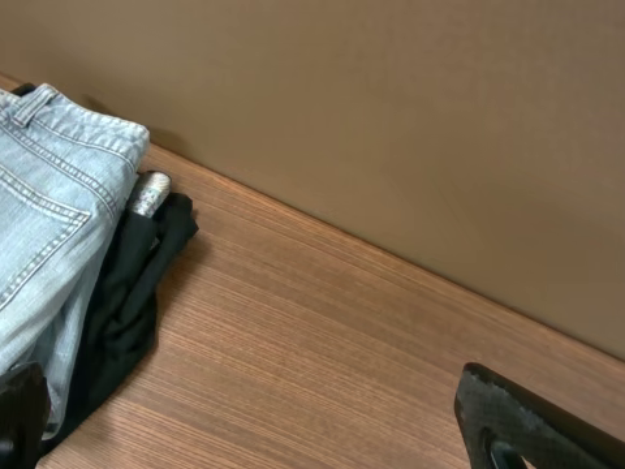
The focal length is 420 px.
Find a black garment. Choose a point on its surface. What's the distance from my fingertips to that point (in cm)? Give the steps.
Where the fingertips would meet: at (251, 385), depth: about 9.5 cm
Black garment: at (120, 319), depth: about 35.8 cm
Forward = object depth - fingertip depth = 35.8 - 9.5 = 26.3 cm
Right of the fingertips: about -11.4 cm
Down from the fingertips: about 3.8 cm
Straight-line distance = sqrt(forward^2 + right^2 + down^2) = sqrt(26.3^2 + (-11.4)^2 + 3.8^2) = 28.9 cm
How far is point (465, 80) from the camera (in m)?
0.261
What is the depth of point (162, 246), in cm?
38.0
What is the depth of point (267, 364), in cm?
38.9
